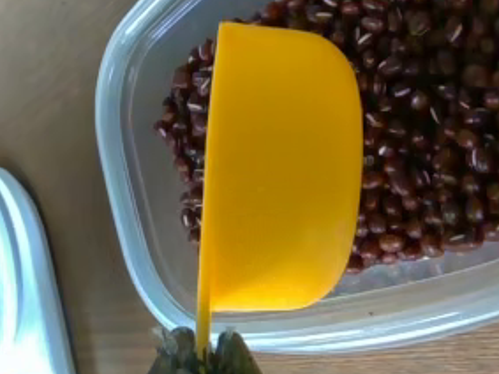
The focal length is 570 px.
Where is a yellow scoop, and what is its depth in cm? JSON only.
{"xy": [283, 170], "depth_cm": 10.4}
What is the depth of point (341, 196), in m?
0.108
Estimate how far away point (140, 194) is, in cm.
21.1
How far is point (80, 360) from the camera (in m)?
0.389
